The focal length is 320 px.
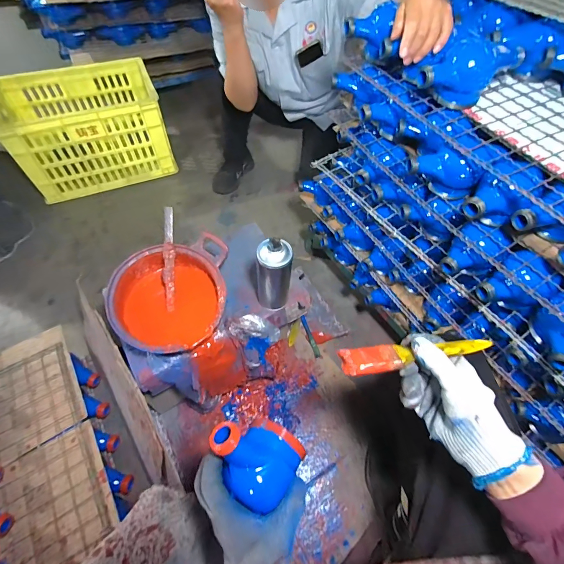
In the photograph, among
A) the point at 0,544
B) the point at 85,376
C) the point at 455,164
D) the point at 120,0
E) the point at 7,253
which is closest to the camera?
the point at 455,164

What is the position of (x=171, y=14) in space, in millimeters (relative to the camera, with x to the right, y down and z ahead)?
(-483, -1169, 1394)

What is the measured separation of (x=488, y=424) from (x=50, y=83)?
1701 mm

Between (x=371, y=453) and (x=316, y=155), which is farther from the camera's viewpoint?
(x=316, y=155)

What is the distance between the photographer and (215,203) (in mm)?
1276

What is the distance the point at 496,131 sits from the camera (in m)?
0.52

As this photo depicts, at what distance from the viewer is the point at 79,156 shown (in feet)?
3.85

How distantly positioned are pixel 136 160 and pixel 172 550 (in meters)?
1.25

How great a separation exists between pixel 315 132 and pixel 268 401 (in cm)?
87.7

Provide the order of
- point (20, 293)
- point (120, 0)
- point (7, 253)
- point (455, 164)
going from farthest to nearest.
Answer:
point (120, 0) > point (7, 253) > point (20, 293) > point (455, 164)

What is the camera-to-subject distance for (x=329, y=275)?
42.66 inches

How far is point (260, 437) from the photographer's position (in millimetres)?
383

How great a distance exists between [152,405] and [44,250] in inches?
29.31

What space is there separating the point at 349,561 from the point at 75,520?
1.775 ft

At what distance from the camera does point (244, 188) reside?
4.424ft

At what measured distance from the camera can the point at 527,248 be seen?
1.697ft

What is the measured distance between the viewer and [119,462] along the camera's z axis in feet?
2.58

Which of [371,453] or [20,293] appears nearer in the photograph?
[371,453]

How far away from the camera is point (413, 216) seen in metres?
0.61

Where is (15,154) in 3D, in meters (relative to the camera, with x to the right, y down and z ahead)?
(-0.879, -0.422, 1.076)

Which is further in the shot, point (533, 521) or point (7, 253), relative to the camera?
point (7, 253)

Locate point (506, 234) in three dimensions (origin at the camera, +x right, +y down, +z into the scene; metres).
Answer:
(0.385, -0.082, 0.540)

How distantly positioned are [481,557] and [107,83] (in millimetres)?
1726
